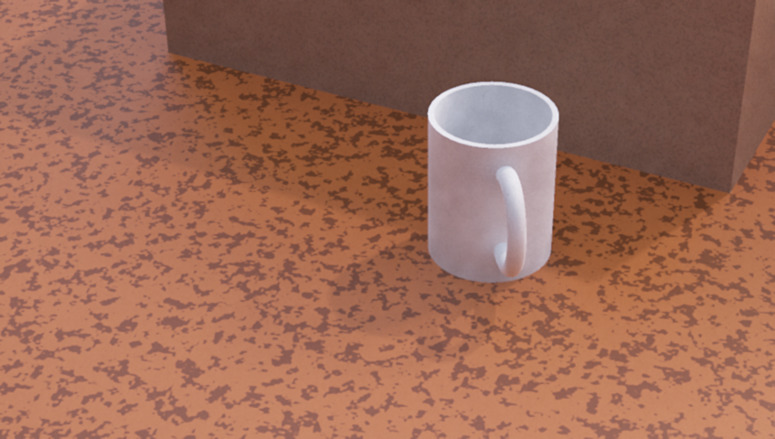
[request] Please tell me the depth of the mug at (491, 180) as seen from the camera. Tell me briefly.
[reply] The mug at (491, 180) sits about 79.5 cm away.
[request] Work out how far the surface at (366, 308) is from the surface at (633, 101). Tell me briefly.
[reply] About 21.4 cm apart.
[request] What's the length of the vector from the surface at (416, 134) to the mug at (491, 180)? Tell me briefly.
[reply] Somewhere around 17.4 cm.
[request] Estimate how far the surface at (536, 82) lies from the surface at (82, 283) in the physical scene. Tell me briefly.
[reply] Roughly 29.7 cm.
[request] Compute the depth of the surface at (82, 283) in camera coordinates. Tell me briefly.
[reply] Approximately 83.6 cm.
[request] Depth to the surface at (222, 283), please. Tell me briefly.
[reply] Roughly 83.5 cm from the viewpoint.
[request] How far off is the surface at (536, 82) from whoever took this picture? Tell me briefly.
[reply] About 92.6 cm.
